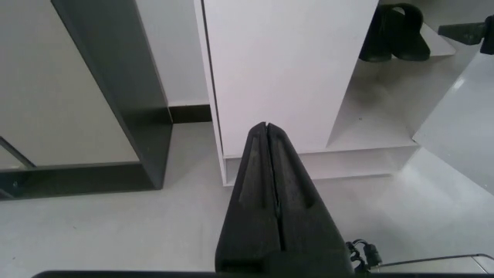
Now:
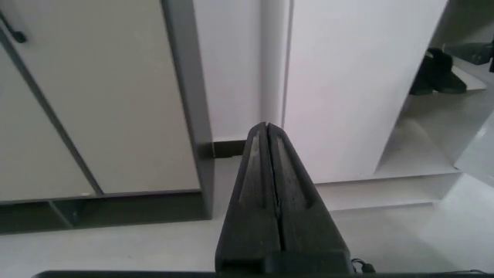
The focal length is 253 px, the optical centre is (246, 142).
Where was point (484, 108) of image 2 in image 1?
[448, 77]
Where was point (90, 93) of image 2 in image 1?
out of view
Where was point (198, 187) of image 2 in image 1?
[137, 159]
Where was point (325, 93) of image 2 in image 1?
[259, 60]
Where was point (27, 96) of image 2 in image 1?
out of view
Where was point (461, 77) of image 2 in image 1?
[427, 40]
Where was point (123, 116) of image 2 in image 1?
[24, 85]
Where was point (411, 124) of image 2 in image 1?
[379, 91]
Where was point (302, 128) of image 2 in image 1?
[240, 99]
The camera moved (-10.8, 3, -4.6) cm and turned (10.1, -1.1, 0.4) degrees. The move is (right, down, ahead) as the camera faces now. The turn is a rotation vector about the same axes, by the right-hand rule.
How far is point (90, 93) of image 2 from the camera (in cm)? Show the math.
Same point in image 1: out of view, so can't triangulate
Depth by eye ≈ 39.5 cm
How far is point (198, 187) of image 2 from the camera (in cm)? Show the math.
Same point in image 1: (137, 159)
Lens distortion: small
With the camera's turn undone = (137, 159) rotated by (-10.1, 1.1, -0.4) degrees = (140, 205)
Shift in x = 140 − 198 = -58 px
Pixels from centre = 140 − 246 = -106 px
Depth = (focal length × move right − pixels from centre × move ahead) / shift = (253 × (-10.8) − (-106) × (-4.6)) / (-58) = (-2732.4 − 487.6) / (-58) = -3220 / (-58) = 55.5 cm
